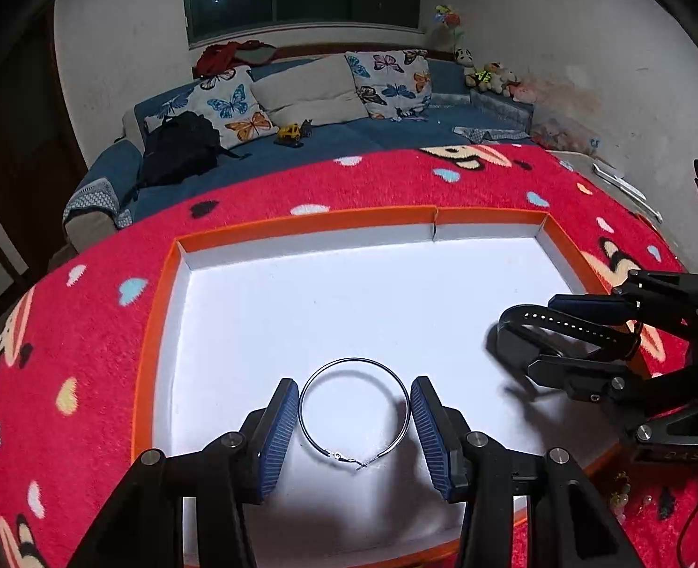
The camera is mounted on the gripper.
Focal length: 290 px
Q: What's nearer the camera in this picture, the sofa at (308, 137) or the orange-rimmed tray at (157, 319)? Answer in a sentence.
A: When the sofa at (308, 137) and the orange-rimmed tray at (157, 319) are compared by distance to the camera, the closer is the orange-rimmed tray.
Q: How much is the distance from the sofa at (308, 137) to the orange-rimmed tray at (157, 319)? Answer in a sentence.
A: distance from the sofa at (308, 137) to the orange-rimmed tray at (157, 319) is roughly 1311 millimetres
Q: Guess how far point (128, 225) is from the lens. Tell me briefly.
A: In camera coordinates, point (128, 225) has a depth of 792 millimetres.
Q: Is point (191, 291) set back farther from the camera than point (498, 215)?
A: no
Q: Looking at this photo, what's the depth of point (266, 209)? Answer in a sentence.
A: Seen from the camera, point (266, 209) lies at a depth of 248 millimetres.
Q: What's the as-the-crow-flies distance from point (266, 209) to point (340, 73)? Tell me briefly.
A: Going straight from point (266, 209) to point (340, 73) covers 1572 millimetres.
